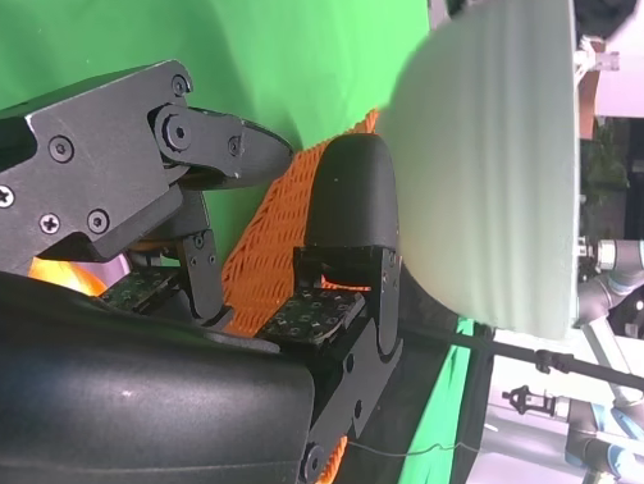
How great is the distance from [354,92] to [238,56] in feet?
0.750

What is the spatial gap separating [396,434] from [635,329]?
17.267ft

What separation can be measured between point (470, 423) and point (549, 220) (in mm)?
1106

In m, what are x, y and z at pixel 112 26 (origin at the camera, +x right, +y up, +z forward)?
(-0.111, 0.114, 0.262)

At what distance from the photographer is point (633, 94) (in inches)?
89.72

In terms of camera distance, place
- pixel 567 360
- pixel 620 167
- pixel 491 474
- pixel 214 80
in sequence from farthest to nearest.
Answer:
pixel 620 167, pixel 491 474, pixel 567 360, pixel 214 80

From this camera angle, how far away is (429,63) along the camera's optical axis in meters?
0.242

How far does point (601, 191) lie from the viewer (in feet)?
13.267

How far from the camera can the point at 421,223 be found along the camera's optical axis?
0.255m

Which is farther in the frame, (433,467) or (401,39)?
(433,467)

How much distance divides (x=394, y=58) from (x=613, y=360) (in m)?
1.264

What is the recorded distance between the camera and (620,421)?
1.471 meters

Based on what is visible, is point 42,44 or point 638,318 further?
point 638,318

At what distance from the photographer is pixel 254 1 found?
376 mm

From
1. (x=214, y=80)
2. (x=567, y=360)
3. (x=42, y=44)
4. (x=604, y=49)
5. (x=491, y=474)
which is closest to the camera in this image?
(x=42, y=44)

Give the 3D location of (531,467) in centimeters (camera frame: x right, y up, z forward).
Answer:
(71.1, -76.6, 165.4)

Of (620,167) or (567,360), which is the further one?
(620,167)

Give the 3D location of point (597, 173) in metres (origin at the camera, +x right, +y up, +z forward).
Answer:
(2.209, 0.550, 3.986)

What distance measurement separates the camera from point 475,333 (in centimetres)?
111.8

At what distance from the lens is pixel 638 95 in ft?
7.474

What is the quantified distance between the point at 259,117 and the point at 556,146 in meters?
0.257

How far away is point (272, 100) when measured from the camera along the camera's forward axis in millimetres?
418

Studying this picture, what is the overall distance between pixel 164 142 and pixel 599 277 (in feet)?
4.937
